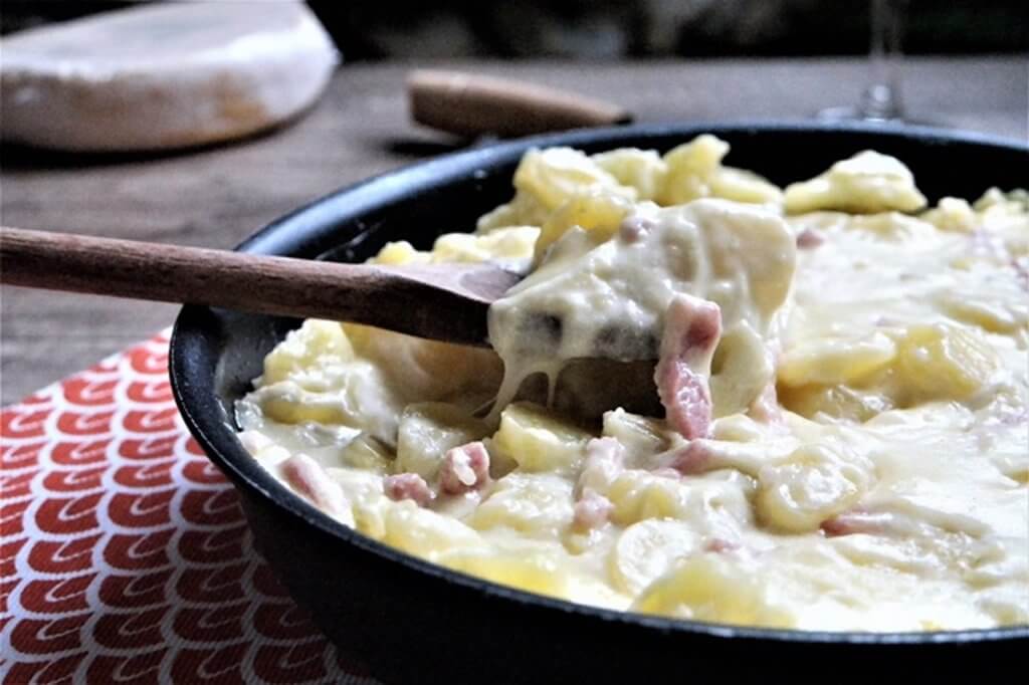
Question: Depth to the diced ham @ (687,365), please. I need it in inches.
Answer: approximately 17.8 in

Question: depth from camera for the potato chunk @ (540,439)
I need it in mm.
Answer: approximately 448 mm

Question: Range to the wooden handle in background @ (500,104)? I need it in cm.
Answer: approximately 83.1 cm

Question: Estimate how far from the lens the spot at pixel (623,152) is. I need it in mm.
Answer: approximately 576 mm

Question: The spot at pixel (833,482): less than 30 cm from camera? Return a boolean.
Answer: false

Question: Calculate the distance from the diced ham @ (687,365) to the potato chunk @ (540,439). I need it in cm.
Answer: approximately 3.9 cm

